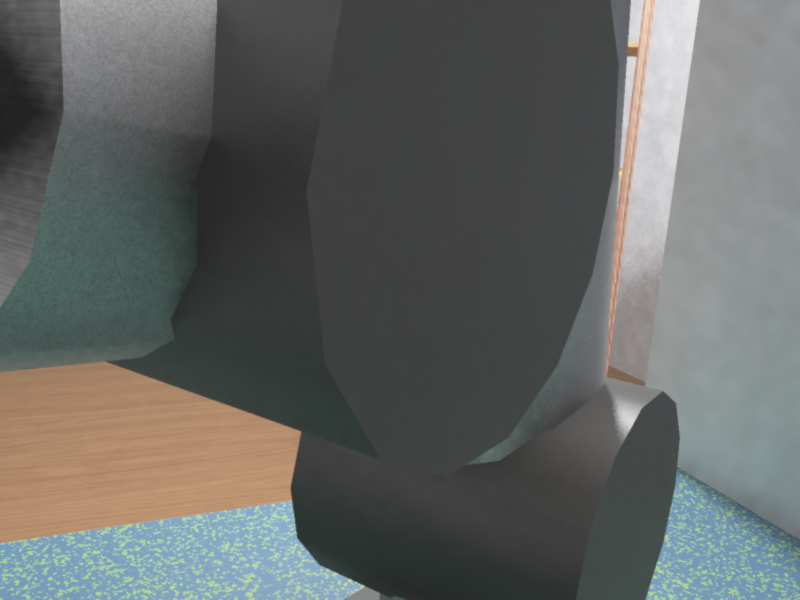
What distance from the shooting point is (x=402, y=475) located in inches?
10.70

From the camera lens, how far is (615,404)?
26.2 centimetres

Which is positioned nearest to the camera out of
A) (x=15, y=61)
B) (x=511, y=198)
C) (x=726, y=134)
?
(x=15, y=61)

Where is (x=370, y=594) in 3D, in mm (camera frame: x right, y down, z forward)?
(-13, 131, 362)

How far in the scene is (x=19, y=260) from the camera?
3.64 inches

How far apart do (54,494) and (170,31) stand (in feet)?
6.67

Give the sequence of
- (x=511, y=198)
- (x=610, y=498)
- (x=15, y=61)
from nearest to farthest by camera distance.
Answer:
(x=15, y=61) < (x=511, y=198) < (x=610, y=498)

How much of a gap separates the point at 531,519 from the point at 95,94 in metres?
0.20

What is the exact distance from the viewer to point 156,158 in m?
0.10

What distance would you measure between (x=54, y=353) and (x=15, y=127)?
0.03 metres

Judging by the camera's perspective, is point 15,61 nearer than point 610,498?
Yes

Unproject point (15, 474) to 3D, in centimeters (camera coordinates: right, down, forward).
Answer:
(-94.3, 42.8, 199.2)

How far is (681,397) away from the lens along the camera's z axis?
596 millimetres

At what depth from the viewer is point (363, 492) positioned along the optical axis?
0.917 feet

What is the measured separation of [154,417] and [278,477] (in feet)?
1.76

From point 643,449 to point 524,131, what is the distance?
0.539 ft

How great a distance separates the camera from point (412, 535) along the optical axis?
0.880ft

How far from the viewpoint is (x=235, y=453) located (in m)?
2.19

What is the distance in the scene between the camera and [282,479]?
205.8cm

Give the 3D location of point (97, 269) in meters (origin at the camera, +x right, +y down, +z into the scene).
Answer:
(-0.037, -0.004, 0.100)

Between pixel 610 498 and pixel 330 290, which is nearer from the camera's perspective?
pixel 330 290

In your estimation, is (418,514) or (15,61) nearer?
(15,61)

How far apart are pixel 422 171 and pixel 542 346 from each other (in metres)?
0.06
